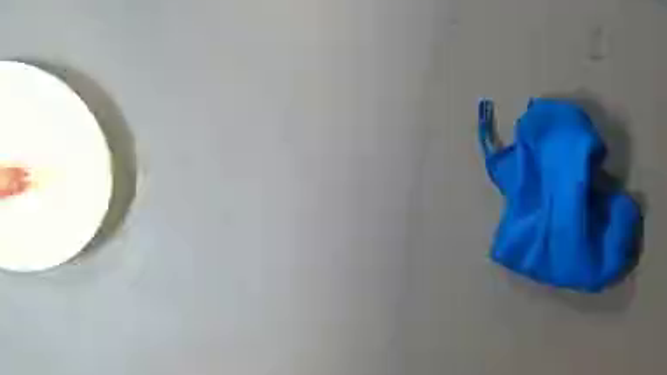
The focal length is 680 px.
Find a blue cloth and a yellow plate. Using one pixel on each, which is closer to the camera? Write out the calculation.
Blue cloth: pixel (571, 229), depth: about 54.1 cm
Yellow plate: pixel (13, 147), depth: about 60.5 cm
Comparison: 54.1 < 60.5
Answer: blue cloth
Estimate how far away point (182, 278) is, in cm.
61.9
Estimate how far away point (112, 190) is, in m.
0.609
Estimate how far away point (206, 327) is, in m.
0.624
